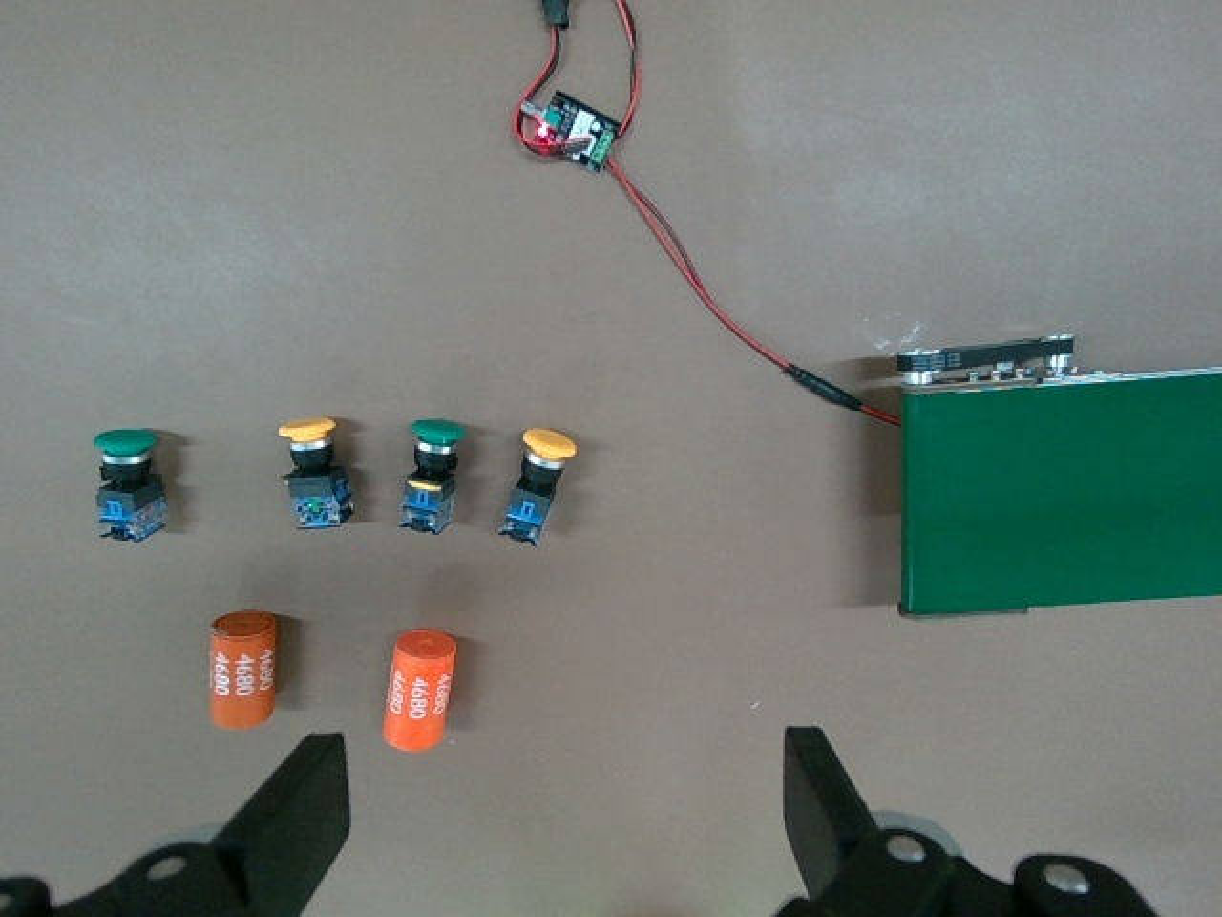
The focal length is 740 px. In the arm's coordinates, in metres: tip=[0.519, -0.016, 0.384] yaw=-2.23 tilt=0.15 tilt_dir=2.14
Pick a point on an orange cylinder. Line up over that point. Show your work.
Orange cylinder: pixel (422, 667)
Spot straight below the gripper: (630, 427)
Gap right in the picture: about -0.155 m
Gap up in the picture: about -0.171 m
Picture right, in the arm's axes = (cos(yaw), sin(yaw)) = (cos(-2.23), sin(-2.23)) = (-0.612, -0.790)
Picture up, in the arm's axes = (-sin(yaw), cos(yaw)) = (0.790, -0.612)
Move = gap right * picture right + gap up * picture up = -0.155 * (-0.612, -0.790) + (-0.171) * (0.790, -0.612) = (-0.040, 0.227) m
Target = tip + move = (0.519, -0.016) + (-0.040, 0.227) = (0.479, 0.211) m
Length of the move = sqrt((-0.040)^2 + 0.227^2) = 0.230 m
Lined up already (within 0.02 m)? 0.230 >= 0.02, so no
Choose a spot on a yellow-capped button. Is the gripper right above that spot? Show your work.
Yellow-capped button: pixel (554, 447)
Spot straight below the gripper: (630, 427)
Gap right in the picture: about -0.051 m
Gap up in the picture: about -0.007 m
Picture right, in the arm's axes = (cos(yaw), sin(yaw)) = (cos(-2.23), sin(-2.23)) = (-0.612, -0.790)
Picture up, in the arm's axes = (-sin(yaw), cos(yaw)) = (0.790, -0.612)
Move = gap right * picture right + gap up * picture up = -0.051 * (-0.612, -0.790) + (-0.007) * (0.790, -0.612) = (0.026, 0.045) m
Target = tip + move = (0.519, -0.016) + (0.026, 0.045) = (0.545, 0.029) m
Length of the move = sqrt(0.026^2 + 0.045^2) = 0.052 m
Lined up (within 0.02 m)? 0.052 >= 0.02, so no
